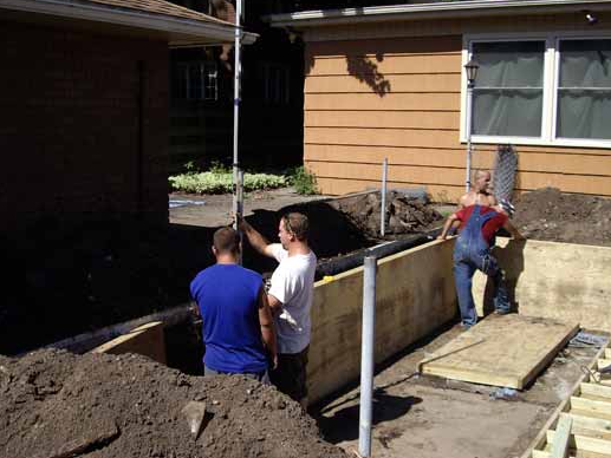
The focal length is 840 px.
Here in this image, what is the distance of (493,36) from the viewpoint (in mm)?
15506

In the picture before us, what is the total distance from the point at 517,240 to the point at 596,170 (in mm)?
4236

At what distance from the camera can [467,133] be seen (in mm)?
15926

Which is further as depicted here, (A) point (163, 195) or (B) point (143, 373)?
(A) point (163, 195)

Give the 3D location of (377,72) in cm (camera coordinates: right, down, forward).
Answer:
(145, -315, 1686)

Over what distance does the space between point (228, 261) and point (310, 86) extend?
12698 millimetres

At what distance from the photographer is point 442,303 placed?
11.3 m

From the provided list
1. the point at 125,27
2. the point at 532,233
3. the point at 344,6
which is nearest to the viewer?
the point at 125,27

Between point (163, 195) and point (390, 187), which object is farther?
point (390, 187)

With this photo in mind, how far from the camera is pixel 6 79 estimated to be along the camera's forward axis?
344 inches

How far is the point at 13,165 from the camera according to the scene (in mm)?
8879

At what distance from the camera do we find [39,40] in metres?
9.10

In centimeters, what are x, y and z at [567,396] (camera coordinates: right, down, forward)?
(233, 149, 746)

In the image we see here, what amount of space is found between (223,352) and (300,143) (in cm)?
2244

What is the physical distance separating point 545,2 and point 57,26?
872 cm

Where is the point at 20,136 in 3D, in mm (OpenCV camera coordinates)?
(-3057, -996, 8951)

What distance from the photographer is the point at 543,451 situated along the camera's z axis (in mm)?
5954

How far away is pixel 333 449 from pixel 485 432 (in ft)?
11.5

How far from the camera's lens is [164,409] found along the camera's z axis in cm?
447

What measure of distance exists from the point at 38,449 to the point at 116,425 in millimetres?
389

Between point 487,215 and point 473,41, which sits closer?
point 487,215

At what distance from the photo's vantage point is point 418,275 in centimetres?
1048

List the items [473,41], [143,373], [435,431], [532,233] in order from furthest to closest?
1. [473,41]
2. [532,233]
3. [435,431]
4. [143,373]
